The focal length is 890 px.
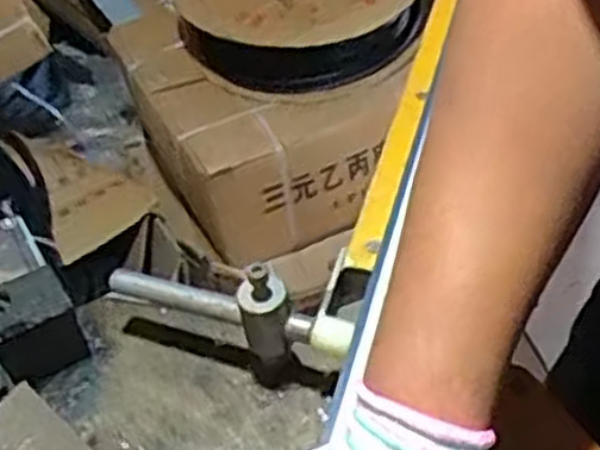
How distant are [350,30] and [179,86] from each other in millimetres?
332

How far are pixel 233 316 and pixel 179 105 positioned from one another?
1066 millimetres

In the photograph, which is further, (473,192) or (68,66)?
(68,66)

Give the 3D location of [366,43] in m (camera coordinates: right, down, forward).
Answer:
(0.113, -0.310, 1.506)

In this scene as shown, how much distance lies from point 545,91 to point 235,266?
48.36 inches

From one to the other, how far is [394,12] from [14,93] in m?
0.830

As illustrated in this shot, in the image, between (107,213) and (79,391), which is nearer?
(79,391)

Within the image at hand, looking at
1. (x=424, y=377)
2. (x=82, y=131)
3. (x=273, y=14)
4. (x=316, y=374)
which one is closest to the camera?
(x=424, y=377)

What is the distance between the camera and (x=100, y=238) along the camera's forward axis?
1578 millimetres

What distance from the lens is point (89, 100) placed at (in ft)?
6.830

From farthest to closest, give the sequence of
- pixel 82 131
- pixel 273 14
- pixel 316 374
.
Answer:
pixel 82 131, pixel 273 14, pixel 316 374

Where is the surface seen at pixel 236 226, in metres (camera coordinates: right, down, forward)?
(-0.107, 0.003, 1.513)

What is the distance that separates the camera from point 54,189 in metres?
1.612

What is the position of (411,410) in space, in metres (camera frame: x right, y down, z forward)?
(0.045, 0.075, 0.356)

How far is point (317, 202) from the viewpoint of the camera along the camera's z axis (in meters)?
1.554

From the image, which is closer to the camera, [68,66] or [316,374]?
[316,374]

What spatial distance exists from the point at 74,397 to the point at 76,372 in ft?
0.060

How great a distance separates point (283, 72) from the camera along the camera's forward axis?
5.006ft

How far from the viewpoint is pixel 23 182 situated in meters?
1.603

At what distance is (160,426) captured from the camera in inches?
20.88

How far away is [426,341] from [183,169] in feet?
4.017

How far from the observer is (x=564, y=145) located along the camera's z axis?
1.182 feet

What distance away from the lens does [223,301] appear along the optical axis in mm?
525
